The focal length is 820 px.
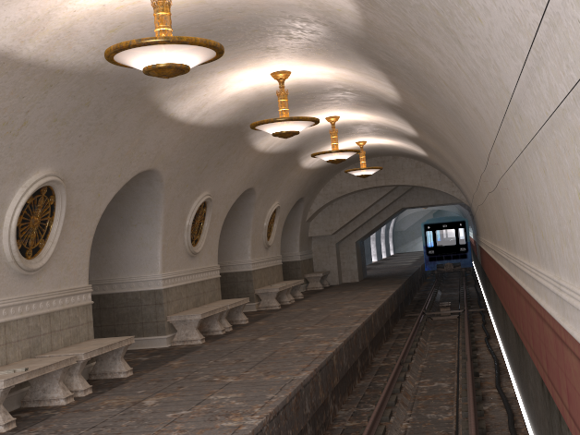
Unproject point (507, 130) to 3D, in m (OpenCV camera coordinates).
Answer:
(1.38, -0.55, 5.12)

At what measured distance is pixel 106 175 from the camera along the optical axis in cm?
1122

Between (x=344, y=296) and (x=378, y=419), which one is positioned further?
(x=344, y=296)

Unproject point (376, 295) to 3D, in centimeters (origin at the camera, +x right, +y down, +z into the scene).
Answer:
(226, 202, 2135)

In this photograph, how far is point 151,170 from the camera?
12639mm

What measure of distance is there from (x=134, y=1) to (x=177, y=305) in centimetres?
782

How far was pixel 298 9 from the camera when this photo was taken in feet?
26.6

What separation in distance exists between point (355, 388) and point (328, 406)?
8.69 feet

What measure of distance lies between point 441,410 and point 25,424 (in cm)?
632

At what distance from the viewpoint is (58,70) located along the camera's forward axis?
27.6ft

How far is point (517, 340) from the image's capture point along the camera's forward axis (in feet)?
37.3

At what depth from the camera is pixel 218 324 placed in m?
15.2

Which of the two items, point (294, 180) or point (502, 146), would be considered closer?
point (502, 146)

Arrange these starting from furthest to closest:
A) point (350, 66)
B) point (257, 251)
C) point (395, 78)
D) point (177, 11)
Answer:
point (257, 251) → point (350, 66) → point (395, 78) → point (177, 11)

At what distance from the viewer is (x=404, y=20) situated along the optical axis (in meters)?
6.09

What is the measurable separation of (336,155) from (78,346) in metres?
7.29

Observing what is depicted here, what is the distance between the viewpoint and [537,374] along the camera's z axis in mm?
8403

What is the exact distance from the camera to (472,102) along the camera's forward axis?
630 centimetres

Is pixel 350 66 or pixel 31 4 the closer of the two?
pixel 31 4

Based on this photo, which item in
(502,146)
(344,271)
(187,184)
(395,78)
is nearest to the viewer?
(502,146)

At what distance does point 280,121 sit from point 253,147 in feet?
16.3

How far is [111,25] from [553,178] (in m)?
5.55

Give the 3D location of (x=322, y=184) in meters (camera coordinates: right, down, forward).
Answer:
(1.04, -1.05, 25.69)
